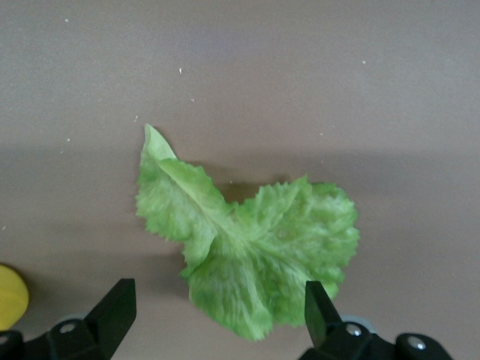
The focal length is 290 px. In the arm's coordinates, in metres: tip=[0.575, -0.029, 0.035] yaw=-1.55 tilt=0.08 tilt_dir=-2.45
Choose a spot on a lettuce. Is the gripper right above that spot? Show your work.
Lettuce: pixel (252, 253)
Where the gripper would land: (222, 264)
Error right in the picture ≈ 0.020 m
Error up in the picture ≈ 0.007 m
Picture right, in the arm's axes = (cos(yaw), sin(yaw)) = (cos(-1.55), sin(-1.55)) = (0.021, -1.000)
Picture up, in the arm's axes = (-sin(yaw), cos(yaw)) = (1.000, 0.021)
Move = error right * picture right + error up * picture up = 0.020 * (0.021, -1.000) + 0.007 * (1.000, 0.021) = (0.007, -0.020) m
New position = tip + move = (0.575, -0.029) + (0.007, -0.020) = (0.582, -0.049) m
Length of the move = sqrt(0.007^2 + (-0.020)^2) = 0.021 m
Lined up (within 0.02 m)? 0.021 >= 0.02, so no
